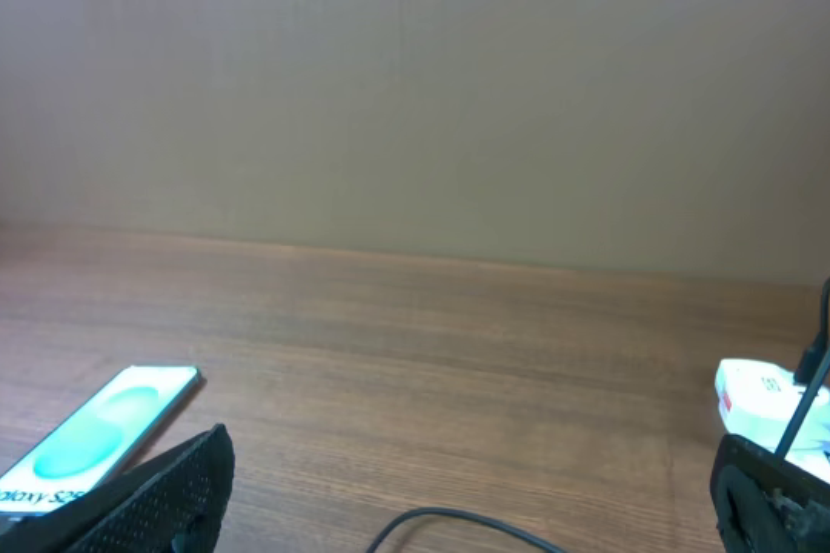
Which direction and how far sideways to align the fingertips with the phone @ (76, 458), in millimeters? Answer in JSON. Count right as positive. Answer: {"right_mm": -264}
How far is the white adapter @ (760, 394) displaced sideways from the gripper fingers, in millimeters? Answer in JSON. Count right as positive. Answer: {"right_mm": 182}
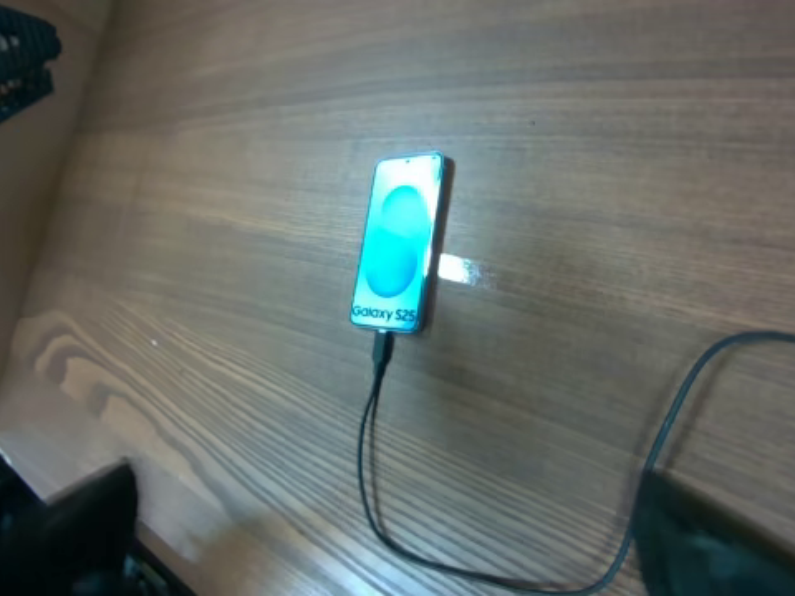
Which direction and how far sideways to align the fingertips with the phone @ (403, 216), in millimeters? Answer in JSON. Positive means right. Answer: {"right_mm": 12}
